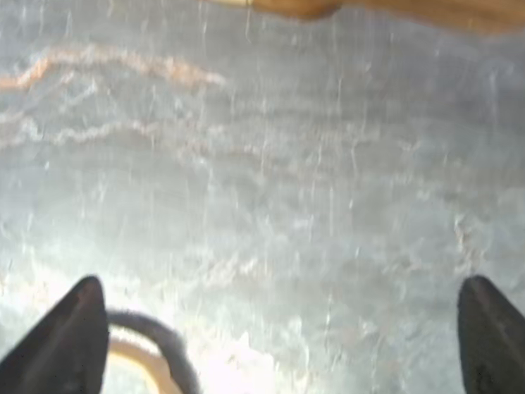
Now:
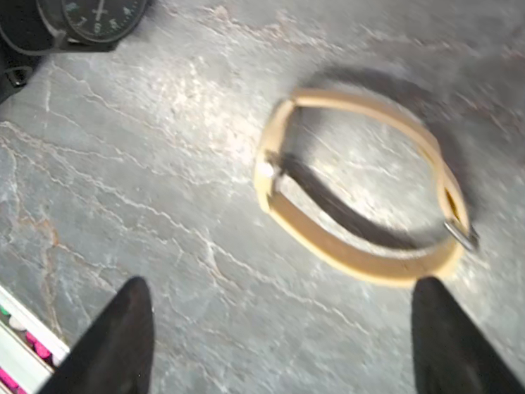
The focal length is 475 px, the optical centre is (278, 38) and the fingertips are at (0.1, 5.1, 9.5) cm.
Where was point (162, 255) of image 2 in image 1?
out of view
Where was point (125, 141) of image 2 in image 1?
out of view
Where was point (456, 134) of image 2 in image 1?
[180, 351]
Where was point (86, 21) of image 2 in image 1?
out of view
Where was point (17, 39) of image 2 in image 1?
out of view
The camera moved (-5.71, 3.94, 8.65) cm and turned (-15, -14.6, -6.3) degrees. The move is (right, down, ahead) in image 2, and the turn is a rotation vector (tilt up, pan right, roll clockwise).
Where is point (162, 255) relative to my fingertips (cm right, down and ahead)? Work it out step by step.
Same point in image 1: out of view, so can't triangulate
Depth ~ 20.8 cm
Right of the camera ~ -5.1 cm
Down from the camera ~ 8.9 cm
Offset = (right, down, depth) - fingertips = (-5.1, 8.9, 20.8) - (0.1, 5.1, 9.5) = (-5.2, 3.8, 11.3) cm
Between the fingers? no
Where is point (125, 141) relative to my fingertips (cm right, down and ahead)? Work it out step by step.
Same point in image 1: out of view, so can't triangulate
Depth ~ 20.9 cm
Right of the camera ~ -6.7 cm
Down from the camera ~ 4.2 cm
Offset = (right, down, depth) - fingertips = (-6.7, 4.2, 20.9) - (0.1, 5.1, 9.5) = (-6.8, -0.9, 11.4) cm
Between the fingers? no
